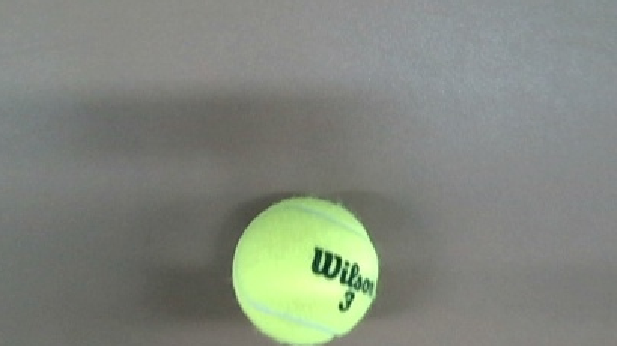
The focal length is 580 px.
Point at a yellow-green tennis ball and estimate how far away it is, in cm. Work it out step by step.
Position in the image: (306, 259)
Edge pixels: (253, 323), (357, 219)
Span in the image = √((357 - 253)² + (323 - 219)²) = 147 px
Physical span ≈ 6.6 cm
Depth = focal length × physical span / span in the image = 580 × 6.6 / 147 = 26.0 cm
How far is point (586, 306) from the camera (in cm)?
30.6
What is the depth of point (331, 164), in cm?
29.5
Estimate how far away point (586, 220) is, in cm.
29.7
